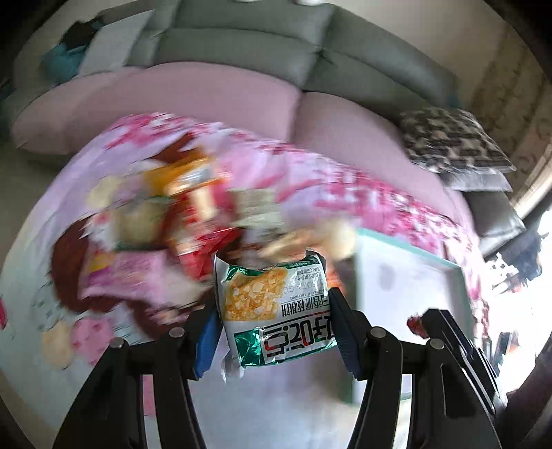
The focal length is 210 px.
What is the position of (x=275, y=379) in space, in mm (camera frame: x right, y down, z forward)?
(0, 144, 181)

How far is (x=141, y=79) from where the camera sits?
0.478m

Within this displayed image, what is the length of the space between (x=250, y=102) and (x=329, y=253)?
488 millimetres

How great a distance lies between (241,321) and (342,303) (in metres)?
0.048

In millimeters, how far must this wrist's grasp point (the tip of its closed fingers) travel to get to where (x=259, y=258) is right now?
97

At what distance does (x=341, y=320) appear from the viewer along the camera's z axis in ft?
0.288

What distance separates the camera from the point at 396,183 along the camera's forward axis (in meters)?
0.448

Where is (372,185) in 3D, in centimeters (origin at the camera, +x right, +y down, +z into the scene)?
(20.0, -10.7, 39.3)

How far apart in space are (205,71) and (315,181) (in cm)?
66.0

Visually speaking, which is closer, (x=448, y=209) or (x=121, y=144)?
(x=121, y=144)

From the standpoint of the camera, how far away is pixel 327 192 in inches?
13.51

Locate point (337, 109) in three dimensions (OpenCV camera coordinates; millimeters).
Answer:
(217, -447, 620)

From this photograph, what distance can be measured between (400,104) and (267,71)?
2.033 feet

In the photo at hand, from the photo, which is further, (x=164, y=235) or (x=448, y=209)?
(x=448, y=209)

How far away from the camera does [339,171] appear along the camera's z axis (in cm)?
39.5

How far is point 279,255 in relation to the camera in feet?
0.687

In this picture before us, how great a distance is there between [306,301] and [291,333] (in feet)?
0.056

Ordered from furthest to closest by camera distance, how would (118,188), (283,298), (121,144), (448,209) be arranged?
1. (448,209)
2. (121,144)
3. (118,188)
4. (283,298)

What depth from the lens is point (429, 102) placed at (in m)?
0.705

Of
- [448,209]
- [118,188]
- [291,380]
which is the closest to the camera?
[291,380]

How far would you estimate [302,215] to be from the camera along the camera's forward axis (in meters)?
0.304

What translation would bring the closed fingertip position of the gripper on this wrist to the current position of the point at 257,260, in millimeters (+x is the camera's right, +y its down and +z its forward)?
(-19, -10, 93)

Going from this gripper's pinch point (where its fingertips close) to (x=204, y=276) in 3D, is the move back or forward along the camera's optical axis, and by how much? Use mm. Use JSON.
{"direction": "forward", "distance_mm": 91}

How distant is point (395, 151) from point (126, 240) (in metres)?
0.677

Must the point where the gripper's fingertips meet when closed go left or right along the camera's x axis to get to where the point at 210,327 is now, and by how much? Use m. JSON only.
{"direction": "left", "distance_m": 0.028}

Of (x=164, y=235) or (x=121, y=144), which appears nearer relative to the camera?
(x=164, y=235)

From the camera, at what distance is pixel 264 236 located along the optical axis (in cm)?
24.4
